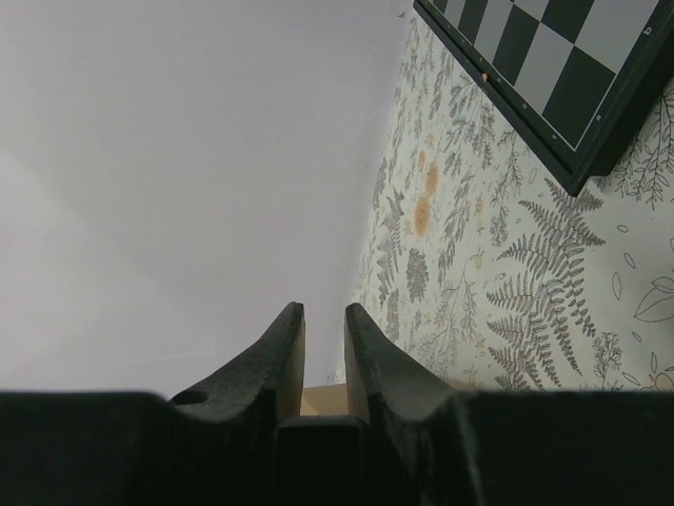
Q1. what depth is the point at <40, 377> at
No need to be exact. Say it as you would aloud.
A1. Eight hundred twenty-nine millimetres

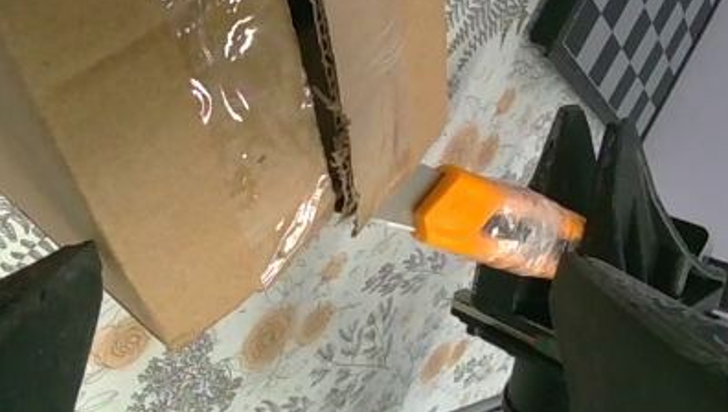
Q2. what depth is the point at <714, 138> at
No need to be exact. Say it as you would aloud.
A2. Eight hundred two millimetres

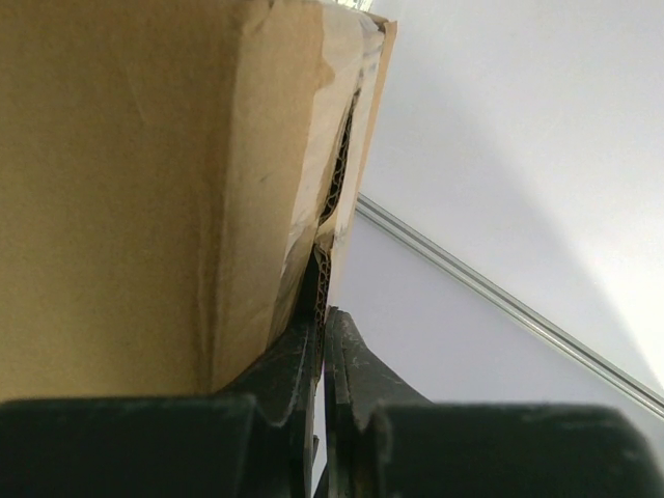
Q3. what depth is the point at <391, 273> at
No need to be exact. Say it as you would aloud.
A3. Nine hundred twenty-two millimetres

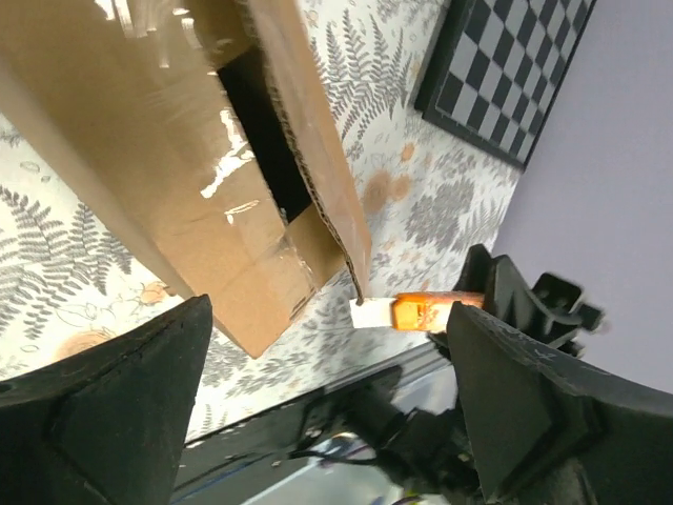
Q4. what depth is the point at <38, 150> at
No need to be exact. Say it as you would aloud.
A4. Two hundred twenty-three millimetres

